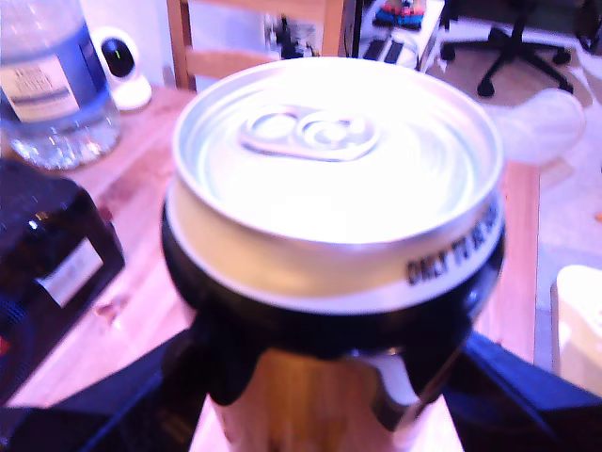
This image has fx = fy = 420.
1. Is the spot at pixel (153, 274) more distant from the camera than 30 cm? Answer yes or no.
Yes.
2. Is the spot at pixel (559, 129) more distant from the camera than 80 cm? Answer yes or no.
Yes.
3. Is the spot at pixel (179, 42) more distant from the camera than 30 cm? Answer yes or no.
Yes.
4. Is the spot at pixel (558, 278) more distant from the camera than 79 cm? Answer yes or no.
No.
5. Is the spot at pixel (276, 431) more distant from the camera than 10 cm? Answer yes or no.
No.
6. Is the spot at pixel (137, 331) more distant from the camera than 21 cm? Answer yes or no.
Yes.
